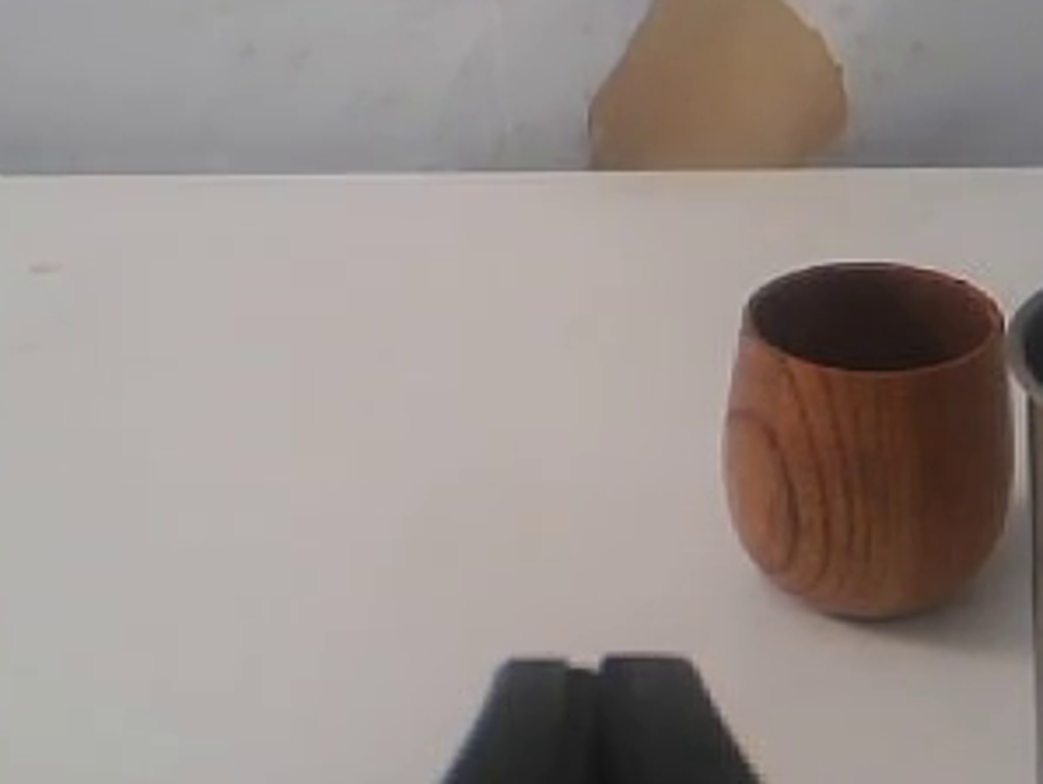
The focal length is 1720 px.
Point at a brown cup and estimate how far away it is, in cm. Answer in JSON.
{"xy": [869, 432], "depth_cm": 40.5}
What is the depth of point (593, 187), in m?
0.72
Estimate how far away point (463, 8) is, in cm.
72.6
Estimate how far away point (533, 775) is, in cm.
9.6
